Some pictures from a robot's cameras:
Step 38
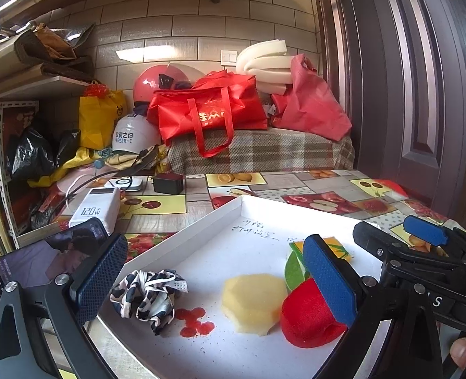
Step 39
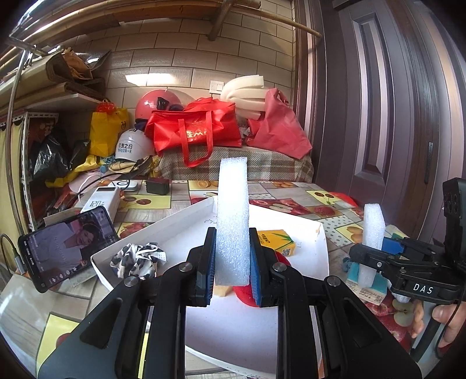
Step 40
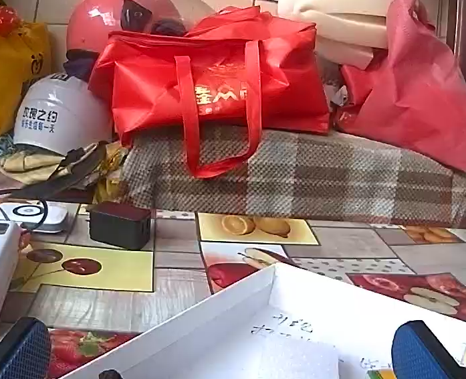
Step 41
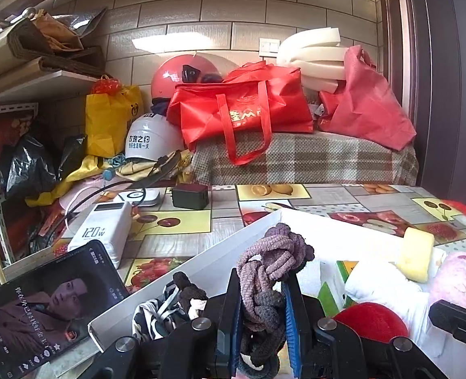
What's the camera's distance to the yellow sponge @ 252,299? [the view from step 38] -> about 16.4 cm
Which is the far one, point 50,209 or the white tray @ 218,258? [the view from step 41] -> point 50,209
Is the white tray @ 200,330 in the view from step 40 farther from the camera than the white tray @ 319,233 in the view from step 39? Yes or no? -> no
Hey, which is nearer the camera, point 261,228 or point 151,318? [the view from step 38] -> point 151,318
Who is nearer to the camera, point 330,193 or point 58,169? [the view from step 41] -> point 330,193
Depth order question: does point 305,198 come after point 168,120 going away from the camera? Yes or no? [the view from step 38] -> no
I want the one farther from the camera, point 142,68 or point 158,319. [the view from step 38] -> point 142,68
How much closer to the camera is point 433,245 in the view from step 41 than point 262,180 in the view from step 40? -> 49.0 cm
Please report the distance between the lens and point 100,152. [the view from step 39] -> about 68.0 cm
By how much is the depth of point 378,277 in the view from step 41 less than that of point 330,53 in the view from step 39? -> 53.1 cm
